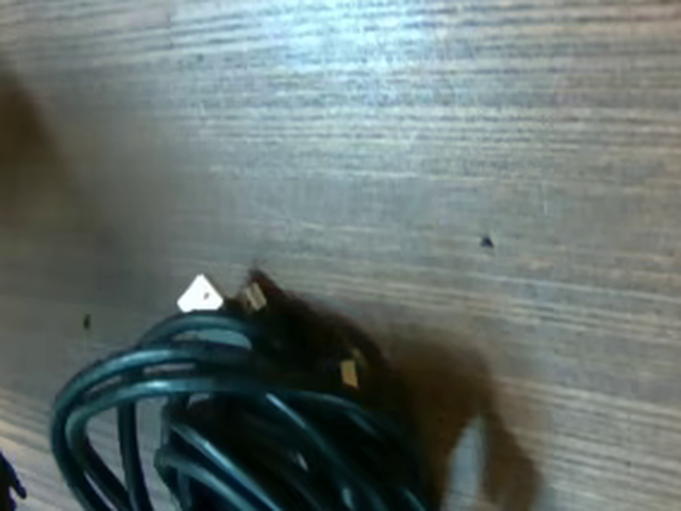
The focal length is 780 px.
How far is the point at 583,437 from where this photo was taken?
0.592ft

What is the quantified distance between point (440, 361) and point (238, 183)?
2.96 inches

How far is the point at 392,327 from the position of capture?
203mm

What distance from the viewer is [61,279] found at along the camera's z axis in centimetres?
27.5

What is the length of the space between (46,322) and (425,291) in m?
0.15

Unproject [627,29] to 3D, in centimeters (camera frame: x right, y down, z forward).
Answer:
(5.9, -4.6, 15.4)

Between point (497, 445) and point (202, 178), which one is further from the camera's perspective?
point (202, 178)

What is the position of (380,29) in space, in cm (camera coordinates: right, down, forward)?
(1.0, -5.4, 18.5)

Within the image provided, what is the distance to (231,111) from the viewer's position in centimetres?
21.6

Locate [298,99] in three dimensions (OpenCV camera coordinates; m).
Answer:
(-0.011, -0.041, 0.203)

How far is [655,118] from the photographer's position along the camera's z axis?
0.15 m

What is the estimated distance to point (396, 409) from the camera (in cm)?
20.8

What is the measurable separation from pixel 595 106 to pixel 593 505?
94 millimetres

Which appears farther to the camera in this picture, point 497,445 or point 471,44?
point 497,445

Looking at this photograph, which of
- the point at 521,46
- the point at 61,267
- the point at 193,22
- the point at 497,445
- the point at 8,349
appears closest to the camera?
the point at 521,46

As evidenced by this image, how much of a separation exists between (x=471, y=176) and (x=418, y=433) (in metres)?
0.07

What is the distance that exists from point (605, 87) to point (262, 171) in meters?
0.10

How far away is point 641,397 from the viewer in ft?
0.56

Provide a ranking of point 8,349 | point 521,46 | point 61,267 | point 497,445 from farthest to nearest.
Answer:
point 8,349 → point 61,267 → point 497,445 → point 521,46

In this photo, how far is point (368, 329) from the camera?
0.21 m

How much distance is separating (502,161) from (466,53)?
0.085 ft

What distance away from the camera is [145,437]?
264 mm

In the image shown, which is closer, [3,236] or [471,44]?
[471,44]
